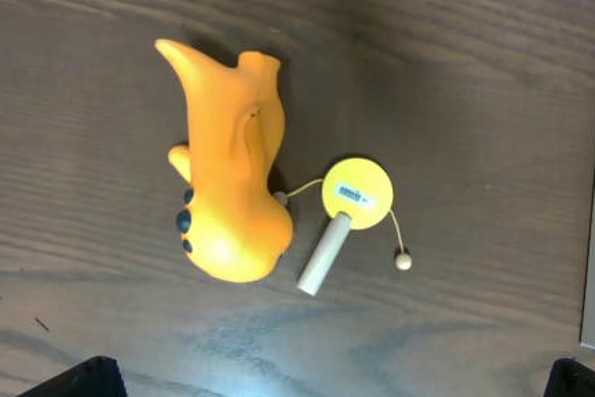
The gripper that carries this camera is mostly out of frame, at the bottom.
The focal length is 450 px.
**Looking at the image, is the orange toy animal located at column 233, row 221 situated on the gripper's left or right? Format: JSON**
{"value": "left"}

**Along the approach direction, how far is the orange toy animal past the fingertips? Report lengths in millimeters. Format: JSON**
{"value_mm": 156}

